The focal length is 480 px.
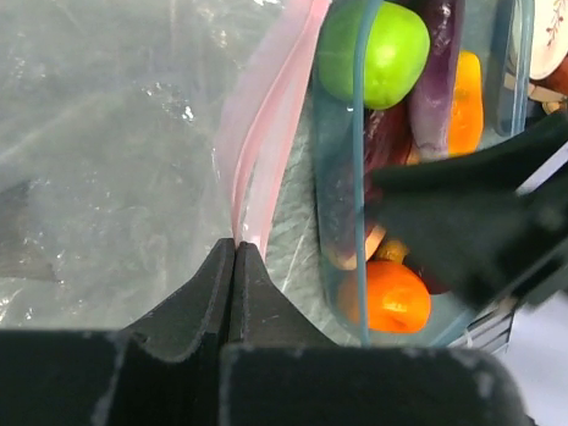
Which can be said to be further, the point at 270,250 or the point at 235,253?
the point at 270,250

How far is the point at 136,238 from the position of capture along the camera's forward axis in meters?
0.32

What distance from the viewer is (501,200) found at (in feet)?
0.78

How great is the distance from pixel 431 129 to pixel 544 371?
2.033 feet

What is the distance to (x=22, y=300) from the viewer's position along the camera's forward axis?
275mm

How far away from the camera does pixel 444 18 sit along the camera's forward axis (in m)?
0.36

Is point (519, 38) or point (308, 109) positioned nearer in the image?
point (308, 109)

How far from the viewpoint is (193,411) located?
2.08 inches

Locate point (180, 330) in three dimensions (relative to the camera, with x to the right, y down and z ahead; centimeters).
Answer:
(-1.7, 2.0, 8.0)

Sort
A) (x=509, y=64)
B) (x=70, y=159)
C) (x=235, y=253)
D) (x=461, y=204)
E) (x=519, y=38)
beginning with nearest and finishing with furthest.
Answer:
(x=235, y=253) → (x=461, y=204) → (x=70, y=159) → (x=519, y=38) → (x=509, y=64)

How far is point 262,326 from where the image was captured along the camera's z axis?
8.3 centimetres

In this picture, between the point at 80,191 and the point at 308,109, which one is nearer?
the point at 80,191

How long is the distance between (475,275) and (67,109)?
0.24 metres

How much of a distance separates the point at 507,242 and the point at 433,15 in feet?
0.68

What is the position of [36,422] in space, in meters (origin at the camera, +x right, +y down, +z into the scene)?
(-0.016, 0.013, 0.029)

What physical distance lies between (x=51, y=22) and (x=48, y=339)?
26.3cm

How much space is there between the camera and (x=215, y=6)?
30.8 centimetres

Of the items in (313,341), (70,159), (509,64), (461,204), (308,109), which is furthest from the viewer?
(509,64)

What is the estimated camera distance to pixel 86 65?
26.3 cm

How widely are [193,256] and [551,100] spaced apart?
586 millimetres

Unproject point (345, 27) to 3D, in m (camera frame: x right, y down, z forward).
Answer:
(0.041, -0.124, 0.317)

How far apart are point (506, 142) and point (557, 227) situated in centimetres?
7.4

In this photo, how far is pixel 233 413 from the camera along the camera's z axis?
0.03 meters
